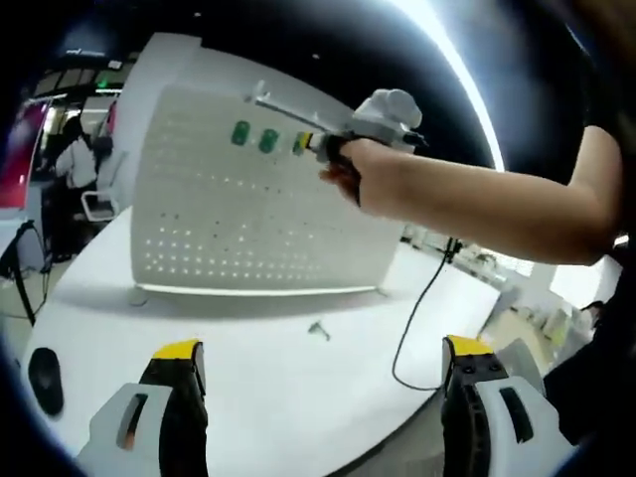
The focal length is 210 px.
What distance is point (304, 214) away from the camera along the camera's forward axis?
0.44 meters

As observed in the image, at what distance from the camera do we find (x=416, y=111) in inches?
7.32

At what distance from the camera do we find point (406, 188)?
0.530 feet

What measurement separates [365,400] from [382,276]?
0.49 m

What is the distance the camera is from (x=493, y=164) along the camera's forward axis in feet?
10.16

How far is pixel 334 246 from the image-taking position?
52.1 centimetres

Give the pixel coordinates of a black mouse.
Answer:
(45, 366)

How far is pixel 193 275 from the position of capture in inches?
13.90

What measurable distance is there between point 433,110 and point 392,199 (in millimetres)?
3520

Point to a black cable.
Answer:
[406, 330]

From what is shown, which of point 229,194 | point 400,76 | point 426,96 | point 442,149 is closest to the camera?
point 229,194

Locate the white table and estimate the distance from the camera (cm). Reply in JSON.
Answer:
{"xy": [267, 388], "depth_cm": 23.1}

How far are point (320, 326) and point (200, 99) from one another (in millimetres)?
481

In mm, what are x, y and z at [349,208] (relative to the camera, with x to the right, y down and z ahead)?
(67, -84, 500)

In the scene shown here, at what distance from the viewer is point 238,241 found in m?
0.38

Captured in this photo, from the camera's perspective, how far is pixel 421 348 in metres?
0.41

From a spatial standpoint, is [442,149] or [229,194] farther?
[442,149]

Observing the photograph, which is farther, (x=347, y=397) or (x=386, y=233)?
(x=386, y=233)

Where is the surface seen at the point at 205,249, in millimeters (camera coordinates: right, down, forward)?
(-215, 12, 352)

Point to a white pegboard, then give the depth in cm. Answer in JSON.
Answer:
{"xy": [249, 213], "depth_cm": 37.5}

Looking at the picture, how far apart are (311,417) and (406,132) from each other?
1.200ft
